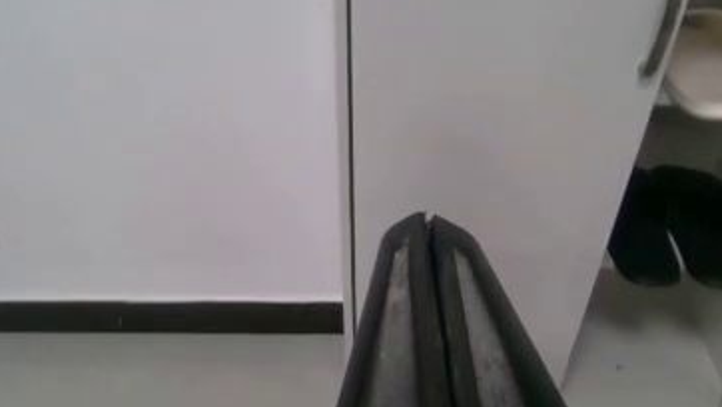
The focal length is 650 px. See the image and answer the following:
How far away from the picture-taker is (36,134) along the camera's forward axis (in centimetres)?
97.5

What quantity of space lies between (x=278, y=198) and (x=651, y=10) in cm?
63.8

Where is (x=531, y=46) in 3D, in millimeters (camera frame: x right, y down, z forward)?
(143, -131, 561)

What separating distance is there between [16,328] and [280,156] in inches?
24.94

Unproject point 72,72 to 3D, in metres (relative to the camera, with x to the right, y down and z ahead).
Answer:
(-0.395, -0.177, 0.918)

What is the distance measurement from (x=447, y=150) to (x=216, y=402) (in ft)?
2.299

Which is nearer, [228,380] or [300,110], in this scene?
[300,110]

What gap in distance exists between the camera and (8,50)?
35.41 inches

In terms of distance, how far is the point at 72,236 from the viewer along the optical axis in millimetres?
1089

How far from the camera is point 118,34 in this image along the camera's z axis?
2.906 feet

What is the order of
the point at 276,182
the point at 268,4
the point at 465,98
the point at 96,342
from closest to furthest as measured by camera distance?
the point at 465,98 < the point at 268,4 < the point at 276,182 < the point at 96,342

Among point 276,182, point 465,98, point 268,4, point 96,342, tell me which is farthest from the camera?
point 96,342

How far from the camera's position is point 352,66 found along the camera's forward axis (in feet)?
1.839

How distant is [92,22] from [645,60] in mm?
677

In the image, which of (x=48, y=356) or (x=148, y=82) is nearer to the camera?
(x=148, y=82)

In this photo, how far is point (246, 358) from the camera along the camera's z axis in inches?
45.90

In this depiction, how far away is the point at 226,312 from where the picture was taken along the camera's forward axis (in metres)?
1.176

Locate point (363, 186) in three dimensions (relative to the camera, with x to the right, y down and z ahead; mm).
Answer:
(2, -15, 643)

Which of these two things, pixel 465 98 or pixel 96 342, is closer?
pixel 465 98

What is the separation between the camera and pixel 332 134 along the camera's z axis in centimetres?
97.0

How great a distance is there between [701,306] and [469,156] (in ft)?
2.016

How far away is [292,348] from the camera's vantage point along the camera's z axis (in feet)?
3.885

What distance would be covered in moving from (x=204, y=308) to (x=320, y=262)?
235 millimetres
